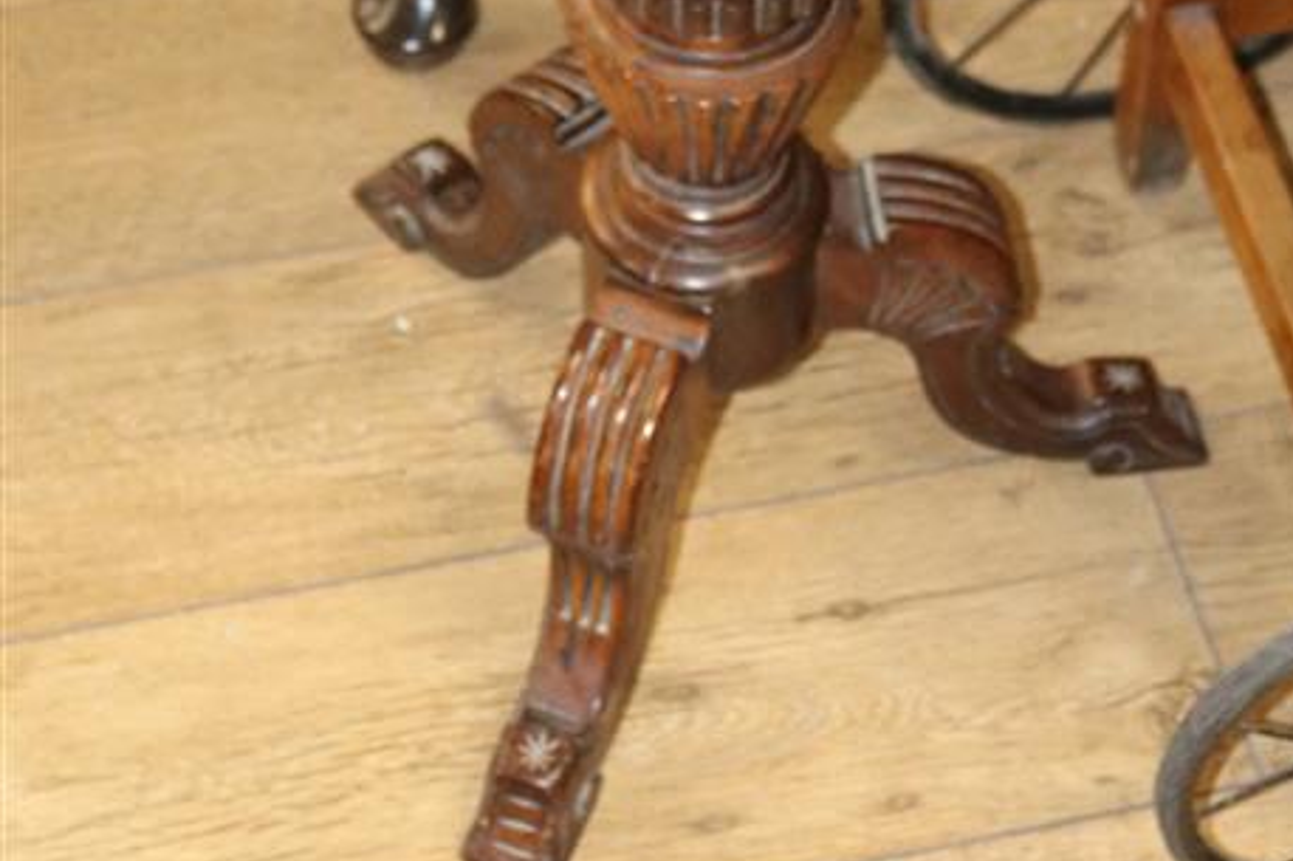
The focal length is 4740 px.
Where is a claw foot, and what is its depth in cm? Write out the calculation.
Position in the image: (966, 317)
Opposite edges: (834, 193), (1181, 467)
Apparent size = √((1181 - 834)² + (467 - 193)²) = 442 px
Physical size ≈ 18.7 cm
Depth = focal length · physical size / apparent size = 4740 · 18.7 / 442 = 200.5 cm
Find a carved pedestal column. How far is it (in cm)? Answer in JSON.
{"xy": [718, 204], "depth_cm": 191.9}
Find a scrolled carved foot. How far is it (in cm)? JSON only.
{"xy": [594, 566], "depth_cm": 191.9}
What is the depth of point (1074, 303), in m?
2.156
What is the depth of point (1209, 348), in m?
2.135
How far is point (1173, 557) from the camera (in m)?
2.049
